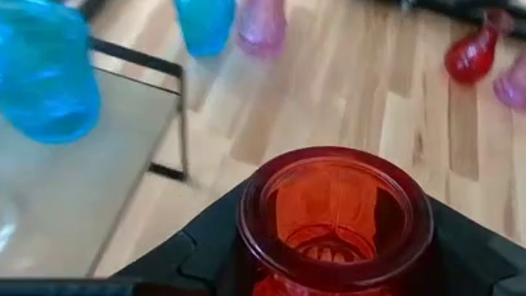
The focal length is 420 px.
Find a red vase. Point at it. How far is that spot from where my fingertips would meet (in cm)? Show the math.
Where the fingertips would meet: pixel (330, 199), depth ≈ 11.0 cm
Red vase: pixel (333, 213), depth ≈ 9.6 cm
Ahead = object depth − fingertip depth = 9.6 − 11.0 = -1.4 cm
Right of the fingertips ≈ 0.0 cm
Down from the fingertips ≈ 0.1 cm
Total distance = √(ahead² + right² + down²) = √((-1.4)² + 0.0² + 0.1²) = 1.4 cm
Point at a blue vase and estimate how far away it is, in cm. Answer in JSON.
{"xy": [35, 71], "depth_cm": 23.5}
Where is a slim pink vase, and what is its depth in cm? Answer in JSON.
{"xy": [261, 18], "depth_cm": 53.5}
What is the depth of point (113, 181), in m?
0.28
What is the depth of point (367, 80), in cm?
58.4
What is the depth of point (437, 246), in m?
0.07
